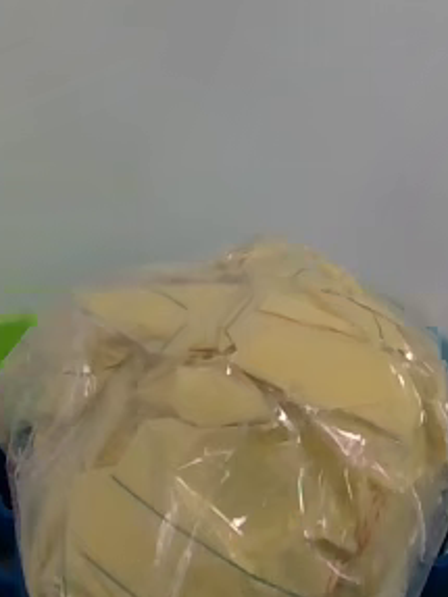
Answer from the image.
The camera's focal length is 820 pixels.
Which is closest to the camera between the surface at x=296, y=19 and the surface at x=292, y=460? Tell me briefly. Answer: The surface at x=292, y=460 is closer to the camera.
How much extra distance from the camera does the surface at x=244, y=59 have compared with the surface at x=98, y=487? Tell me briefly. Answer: Something like 36.2 cm.
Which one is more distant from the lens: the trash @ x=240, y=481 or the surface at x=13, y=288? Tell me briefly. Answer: The surface at x=13, y=288 is the farther one.
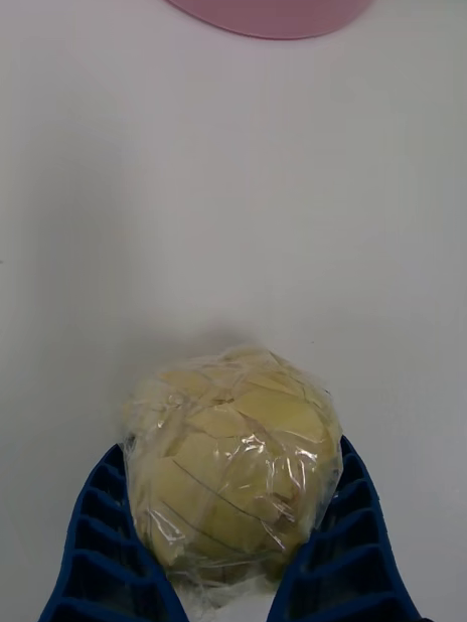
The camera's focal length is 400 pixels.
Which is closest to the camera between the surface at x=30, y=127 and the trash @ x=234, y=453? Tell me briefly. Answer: The trash @ x=234, y=453 is closer to the camera.
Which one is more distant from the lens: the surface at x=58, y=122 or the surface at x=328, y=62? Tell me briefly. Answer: The surface at x=328, y=62 is the farther one.
